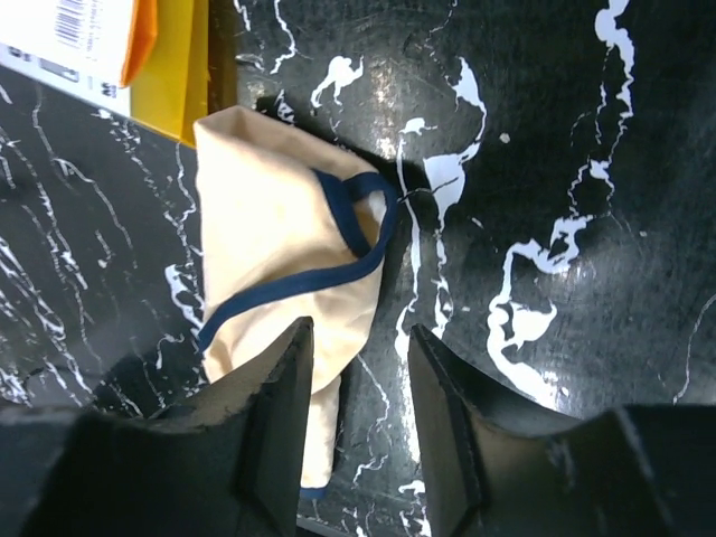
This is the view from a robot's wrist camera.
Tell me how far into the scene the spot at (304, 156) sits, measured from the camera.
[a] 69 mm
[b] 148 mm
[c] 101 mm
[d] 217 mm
b
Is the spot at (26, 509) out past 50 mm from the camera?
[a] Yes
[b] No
b
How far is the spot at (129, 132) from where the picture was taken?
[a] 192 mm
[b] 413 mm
a
